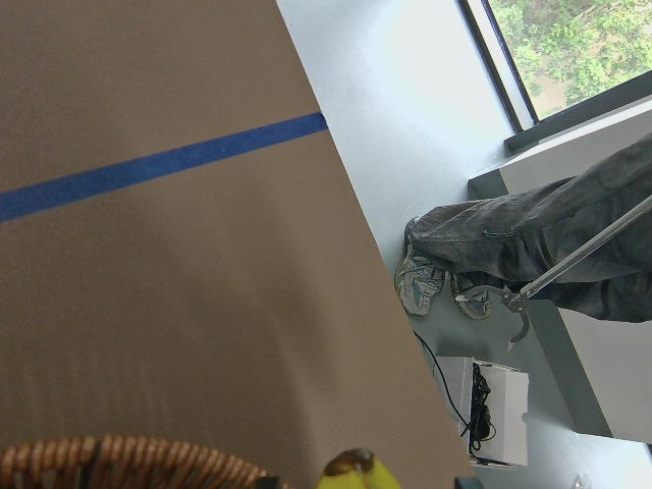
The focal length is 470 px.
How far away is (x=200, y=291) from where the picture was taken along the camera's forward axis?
0.654 ft

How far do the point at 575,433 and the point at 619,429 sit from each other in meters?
0.16

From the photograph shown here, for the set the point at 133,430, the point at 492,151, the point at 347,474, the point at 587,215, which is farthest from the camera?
the point at 492,151

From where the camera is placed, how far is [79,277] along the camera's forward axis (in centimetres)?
17.8

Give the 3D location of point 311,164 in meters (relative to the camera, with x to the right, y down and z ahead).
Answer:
(-0.008, -0.040, 0.238)

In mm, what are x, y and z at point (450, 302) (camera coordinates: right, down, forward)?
(366, 174, 1384)

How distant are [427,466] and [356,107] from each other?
123.4cm

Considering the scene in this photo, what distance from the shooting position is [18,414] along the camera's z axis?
161 mm

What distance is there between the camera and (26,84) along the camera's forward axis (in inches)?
7.10

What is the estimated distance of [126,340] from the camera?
182 mm

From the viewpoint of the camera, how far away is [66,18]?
0.19 m

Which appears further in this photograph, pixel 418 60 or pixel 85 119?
pixel 418 60

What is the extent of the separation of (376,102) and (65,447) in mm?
1377

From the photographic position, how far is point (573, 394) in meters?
1.51

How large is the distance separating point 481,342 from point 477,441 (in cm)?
32.0

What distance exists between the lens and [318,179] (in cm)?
23.8

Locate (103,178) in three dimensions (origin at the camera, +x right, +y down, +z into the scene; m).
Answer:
(-0.089, -0.026, 0.188)

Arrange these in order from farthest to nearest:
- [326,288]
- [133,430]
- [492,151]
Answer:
1. [492,151]
2. [326,288]
3. [133,430]

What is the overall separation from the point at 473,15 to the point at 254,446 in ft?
5.91

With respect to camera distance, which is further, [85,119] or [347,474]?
[85,119]

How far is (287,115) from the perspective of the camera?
0.775 ft

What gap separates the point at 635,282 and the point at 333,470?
0.98 metres
